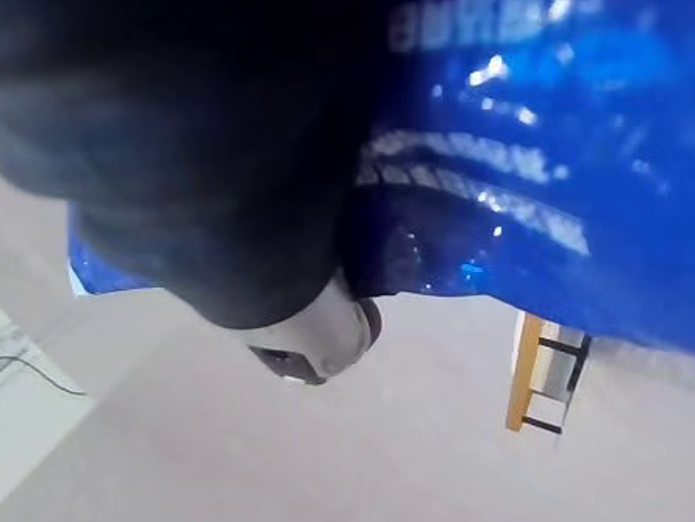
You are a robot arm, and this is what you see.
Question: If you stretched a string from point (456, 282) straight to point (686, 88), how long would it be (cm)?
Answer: 4.3 centimetres

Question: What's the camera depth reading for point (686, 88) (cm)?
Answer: 4.9 centimetres

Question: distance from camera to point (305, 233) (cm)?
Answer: 7.5 centimetres

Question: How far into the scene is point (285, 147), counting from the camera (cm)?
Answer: 6.4 centimetres

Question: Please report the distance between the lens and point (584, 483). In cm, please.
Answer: 60.6 centimetres

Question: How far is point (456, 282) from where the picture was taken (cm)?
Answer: 8.4 centimetres

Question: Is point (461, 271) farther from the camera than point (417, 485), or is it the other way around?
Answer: Point (417, 485)

